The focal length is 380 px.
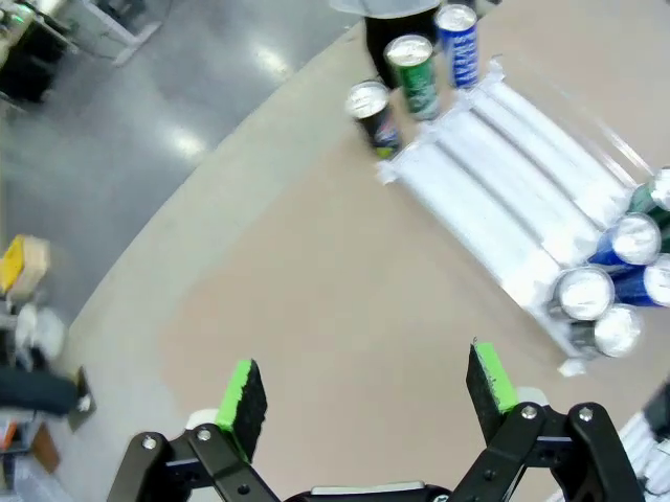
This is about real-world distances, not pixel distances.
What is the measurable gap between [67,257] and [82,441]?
115.9cm

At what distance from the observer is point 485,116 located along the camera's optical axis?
492 millimetres

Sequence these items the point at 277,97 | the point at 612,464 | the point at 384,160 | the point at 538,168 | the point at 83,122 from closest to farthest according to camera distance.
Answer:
the point at 612,464 → the point at 538,168 → the point at 384,160 → the point at 277,97 → the point at 83,122

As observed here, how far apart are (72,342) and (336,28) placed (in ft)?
7.575

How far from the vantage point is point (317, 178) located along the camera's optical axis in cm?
56.4

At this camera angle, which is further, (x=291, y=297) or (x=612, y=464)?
(x=291, y=297)

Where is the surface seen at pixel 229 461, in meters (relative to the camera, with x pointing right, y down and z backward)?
(-0.032, 0.062, -0.100)

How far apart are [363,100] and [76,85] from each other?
332.5 centimetres

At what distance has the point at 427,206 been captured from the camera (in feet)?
1.645

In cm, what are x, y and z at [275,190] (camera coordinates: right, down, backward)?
(-25.2, -27.7, -159.8)

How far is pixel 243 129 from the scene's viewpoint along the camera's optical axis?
1730 millimetres

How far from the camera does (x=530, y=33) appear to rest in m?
0.496

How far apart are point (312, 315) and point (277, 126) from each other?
1352mm

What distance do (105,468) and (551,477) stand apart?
219.7 cm

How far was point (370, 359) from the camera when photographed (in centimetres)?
48.6

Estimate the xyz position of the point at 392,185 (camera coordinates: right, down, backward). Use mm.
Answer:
(80, -98, -523)

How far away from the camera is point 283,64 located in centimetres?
174.5

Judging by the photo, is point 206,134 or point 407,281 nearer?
point 407,281

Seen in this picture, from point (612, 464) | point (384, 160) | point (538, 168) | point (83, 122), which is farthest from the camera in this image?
point (83, 122)

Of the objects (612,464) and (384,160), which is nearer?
(612,464)

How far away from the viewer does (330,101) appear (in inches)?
63.24

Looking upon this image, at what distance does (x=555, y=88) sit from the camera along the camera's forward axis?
46.9 cm

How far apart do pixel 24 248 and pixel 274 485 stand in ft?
8.246
